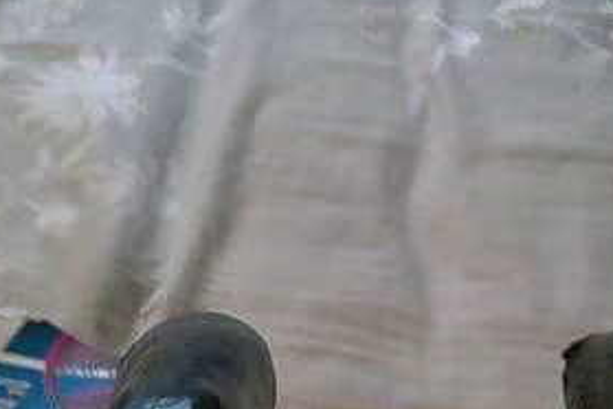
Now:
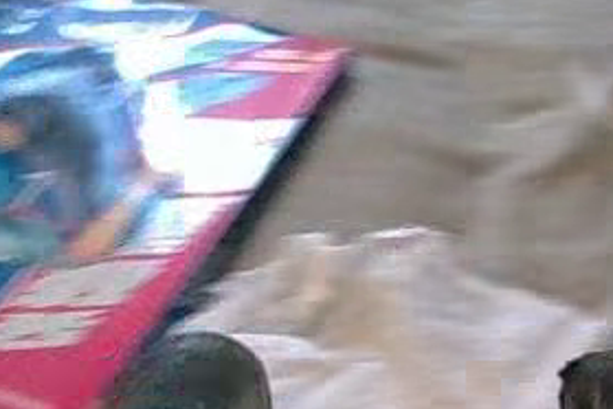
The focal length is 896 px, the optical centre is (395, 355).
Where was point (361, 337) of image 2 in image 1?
out of view
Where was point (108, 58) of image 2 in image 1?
out of view
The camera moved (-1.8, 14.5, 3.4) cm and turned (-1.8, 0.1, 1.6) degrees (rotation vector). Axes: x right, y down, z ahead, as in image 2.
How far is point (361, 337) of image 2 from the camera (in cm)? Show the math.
In image 1: out of view, so can't triangulate
Depth ≈ 25.6 cm
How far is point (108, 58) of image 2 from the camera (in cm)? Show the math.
In image 1: out of view, so can't triangulate
Depth ≈ 34.8 cm
